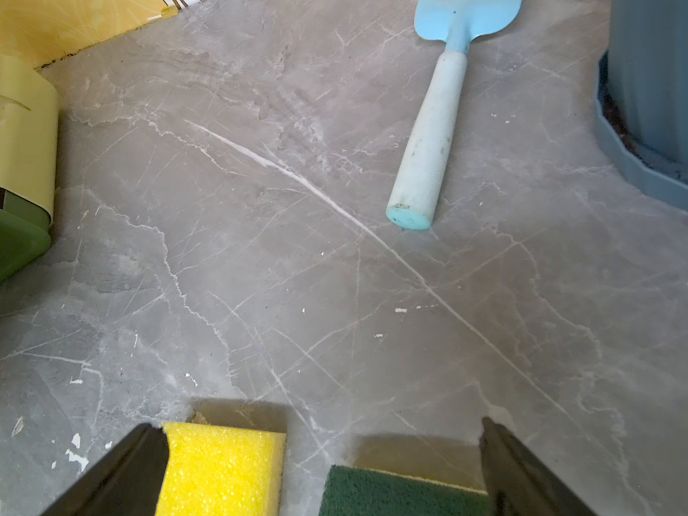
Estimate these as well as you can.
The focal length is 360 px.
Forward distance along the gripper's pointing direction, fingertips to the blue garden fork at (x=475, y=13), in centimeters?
about 19.7 centimeters

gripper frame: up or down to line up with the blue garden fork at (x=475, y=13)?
up

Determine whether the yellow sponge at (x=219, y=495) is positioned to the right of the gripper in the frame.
no

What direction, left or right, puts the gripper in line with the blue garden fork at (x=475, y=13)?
right

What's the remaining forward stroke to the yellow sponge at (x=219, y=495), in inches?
about 1.8 inches

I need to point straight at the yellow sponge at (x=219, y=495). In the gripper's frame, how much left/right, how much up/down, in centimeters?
left 4.7 centimeters, down 10.1 centimeters

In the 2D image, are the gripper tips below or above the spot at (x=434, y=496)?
above

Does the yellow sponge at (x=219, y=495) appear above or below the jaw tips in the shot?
below

